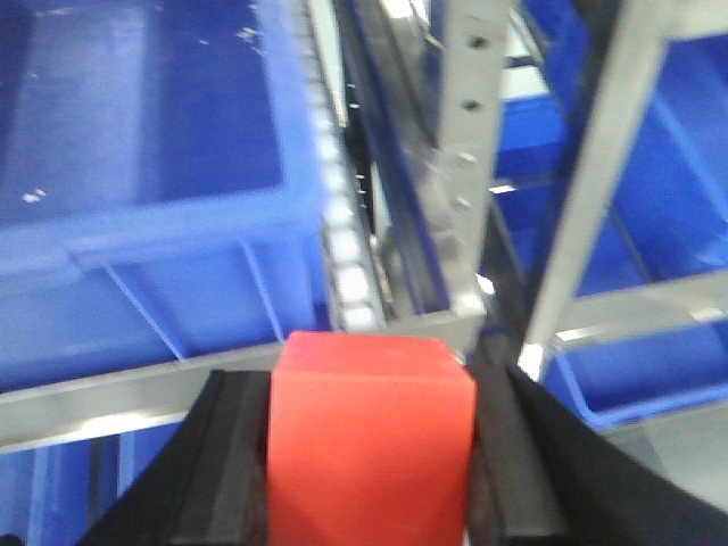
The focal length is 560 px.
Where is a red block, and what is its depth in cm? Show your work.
Pixel: (372, 412)
Opposite edges: (270, 438), (470, 445)
Size in the image = sqrt((470 - 270)^2 + (445 - 438)^2) = 200 px
True size: about 3.3 cm
Depth = focal length * true size / size in the image = 560 * 3.3 / 200 = 9.2 cm
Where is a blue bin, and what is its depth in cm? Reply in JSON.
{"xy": [163, 188], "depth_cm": 49.1}
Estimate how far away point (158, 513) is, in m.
0.072
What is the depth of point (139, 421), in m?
0.445
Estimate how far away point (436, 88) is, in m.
0.442
